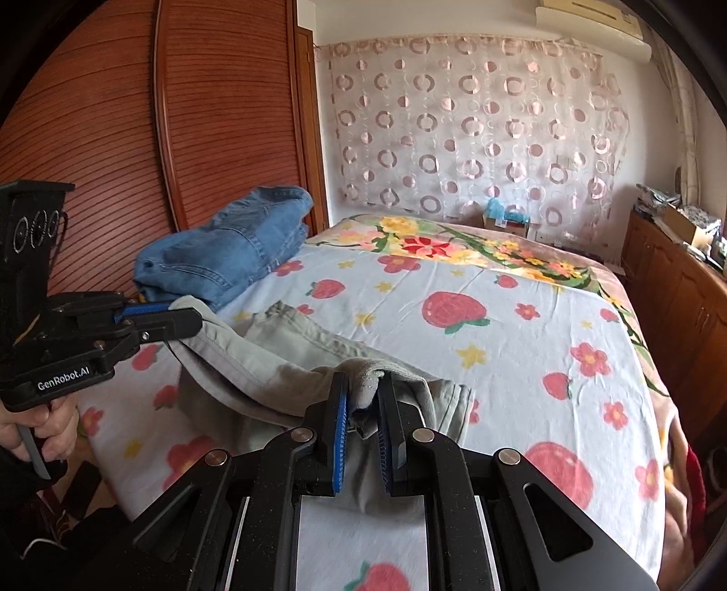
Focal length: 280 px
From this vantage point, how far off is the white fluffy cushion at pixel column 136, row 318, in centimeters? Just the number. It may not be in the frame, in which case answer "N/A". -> N/A
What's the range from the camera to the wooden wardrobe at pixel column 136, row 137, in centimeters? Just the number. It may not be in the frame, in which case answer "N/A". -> 55.8
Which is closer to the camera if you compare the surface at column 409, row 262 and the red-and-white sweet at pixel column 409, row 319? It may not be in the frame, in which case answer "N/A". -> N/A
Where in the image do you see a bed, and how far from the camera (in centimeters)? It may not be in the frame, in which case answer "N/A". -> column 348, row 299, 31.3 cm
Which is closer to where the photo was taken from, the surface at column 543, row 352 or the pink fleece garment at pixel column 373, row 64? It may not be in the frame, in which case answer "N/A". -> N/A
